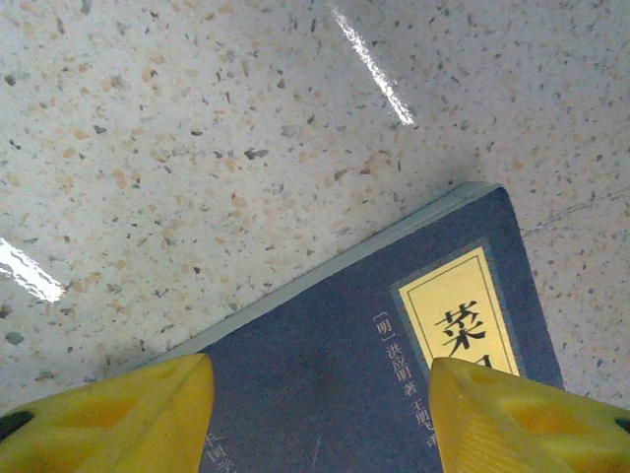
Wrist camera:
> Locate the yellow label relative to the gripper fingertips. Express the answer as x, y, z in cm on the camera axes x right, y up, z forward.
(4.2, 1.3, 2.9)
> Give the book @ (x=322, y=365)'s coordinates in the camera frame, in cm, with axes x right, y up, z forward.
(0.2, -3.8, 11.4)
